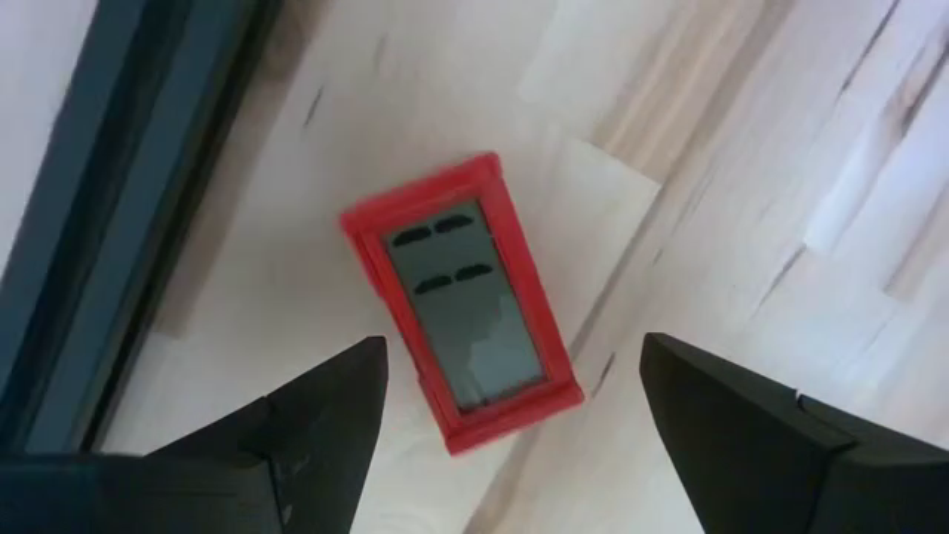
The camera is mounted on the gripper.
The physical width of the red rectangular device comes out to 32mm.
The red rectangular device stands 16mm high.
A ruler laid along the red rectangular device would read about 59mm.
